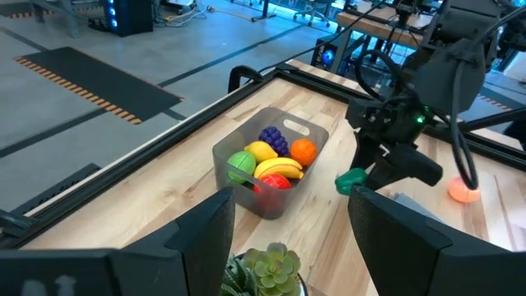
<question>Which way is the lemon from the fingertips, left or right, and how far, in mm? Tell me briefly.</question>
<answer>From here, 25 millimeters to the left.</answer>
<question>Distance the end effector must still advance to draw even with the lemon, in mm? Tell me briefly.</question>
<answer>366 millimeters in the pointing direction.</answer>
